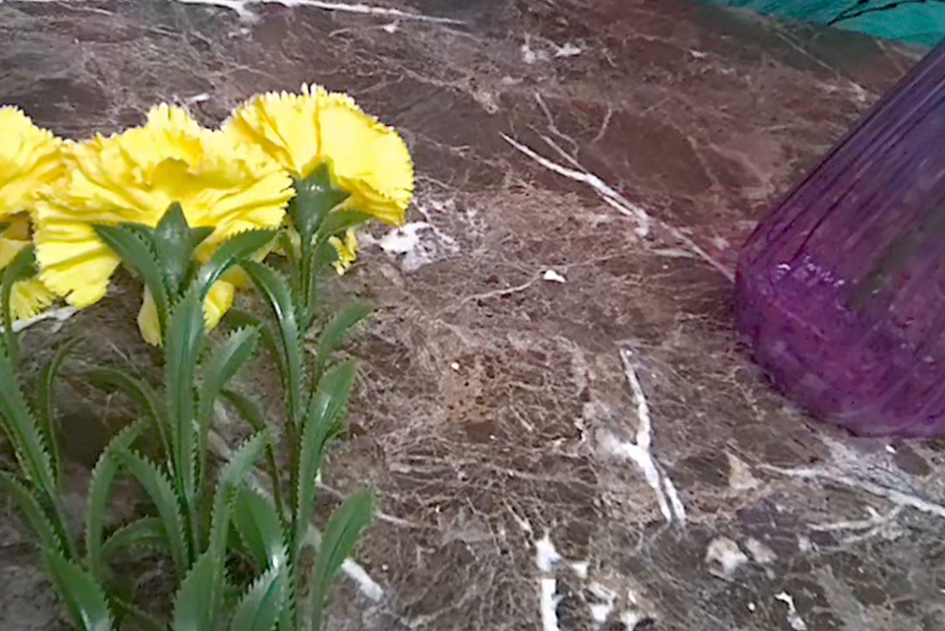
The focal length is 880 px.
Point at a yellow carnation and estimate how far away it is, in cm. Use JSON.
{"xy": [311, 129], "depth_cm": 29.8}
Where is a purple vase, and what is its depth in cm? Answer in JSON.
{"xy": [914, 260], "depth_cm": 30.7}
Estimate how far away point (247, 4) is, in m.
0.43
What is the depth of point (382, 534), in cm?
26.9
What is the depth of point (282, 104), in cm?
29.5
